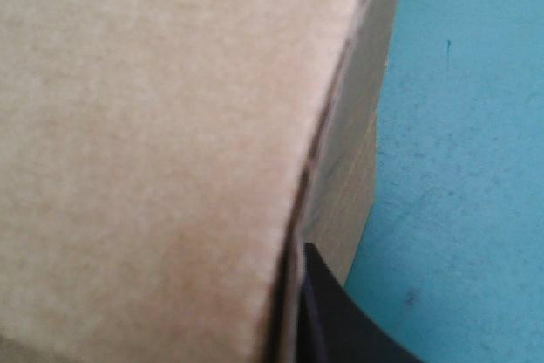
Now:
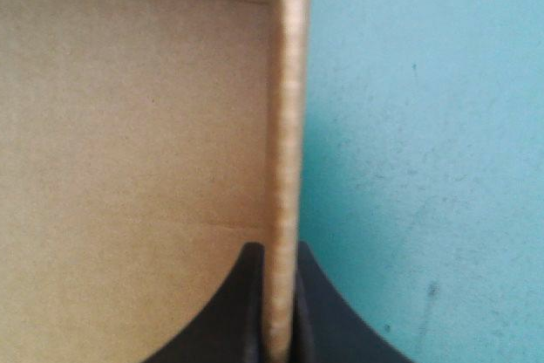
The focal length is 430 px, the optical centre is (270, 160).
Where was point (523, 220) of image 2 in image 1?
[543, 240]
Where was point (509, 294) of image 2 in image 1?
[505, 326]
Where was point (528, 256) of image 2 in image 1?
[540, 285]
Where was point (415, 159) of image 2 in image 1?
[426, 141]
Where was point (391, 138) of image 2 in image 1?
[405, 112]
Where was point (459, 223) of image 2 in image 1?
[462, 226]
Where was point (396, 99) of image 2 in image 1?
[420, 70]
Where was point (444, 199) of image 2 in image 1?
[450, 193]
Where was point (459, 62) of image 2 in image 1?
[502, 43]
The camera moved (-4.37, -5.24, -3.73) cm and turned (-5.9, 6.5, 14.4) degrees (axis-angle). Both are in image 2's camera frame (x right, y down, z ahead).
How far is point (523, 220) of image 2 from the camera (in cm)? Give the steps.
Match in image 1: (543, 240)
Lens distortion: small
With the camera's turn undone = (543, 240) rotated by (5.9, -6.5, -14.4) degrees = (483, 132)
Disparity in y = 132 - 220 = -88 px
Pixels from centre = 132 - 160 = -28 px
Depth = (focal length × move down - pixels from centre × move ahead) / disparity = (430 × (-5.24) - (-28) × (-3.73)) / (-88) = (-2253.2 - 104.44) / (-88) = -2357.64 / (-88) = 26.8 cm
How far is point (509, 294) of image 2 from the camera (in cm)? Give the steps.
Match in image 1: (505, 326)
Lens distortion: small
With the camera's turn undone = (505, 326) rotated by (5.9, -6.5, -14.4) degrees = (466, 218)
Disparity in y = 218 - 294 = -76 px
Pixels from centre = 218 - 160 = 58 px
Depth = (focal length × move down - pixels from centre × move ahead) / disparity = (430 × (-5.24) - 58 × (-3.73)) / (-76) = (-2253.2 - (-216.34)) / (-76) = -2036.86 / (-76) = 26.8 cm
